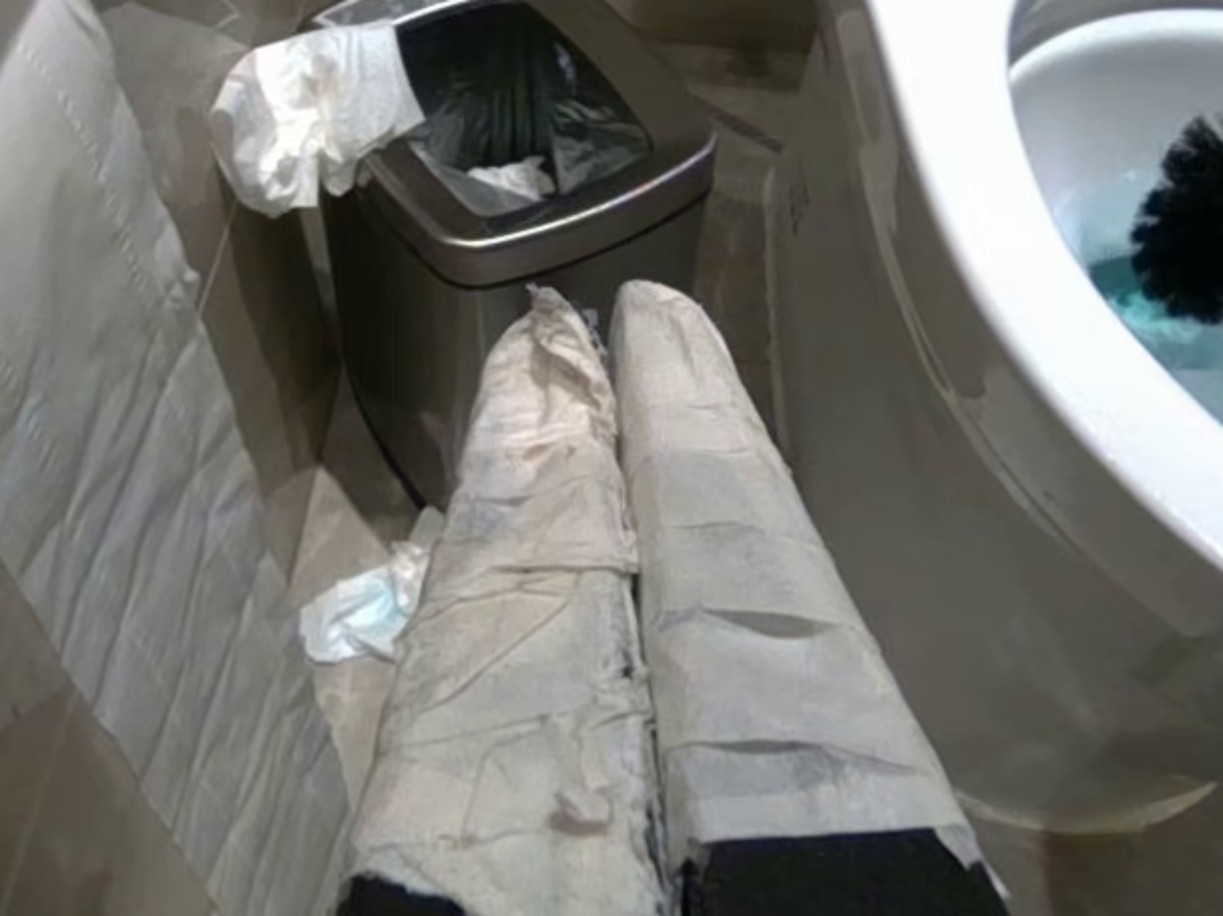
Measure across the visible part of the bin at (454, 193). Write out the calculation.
Real size ≈ 22.9 cm
Edges: (335, 300), (635, 32)
Apparent size = √((635 - 335)² + (300 - 32)²) = 402 px
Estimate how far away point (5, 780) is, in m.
0.47
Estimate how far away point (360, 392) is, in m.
0.84
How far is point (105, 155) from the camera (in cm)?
27.0
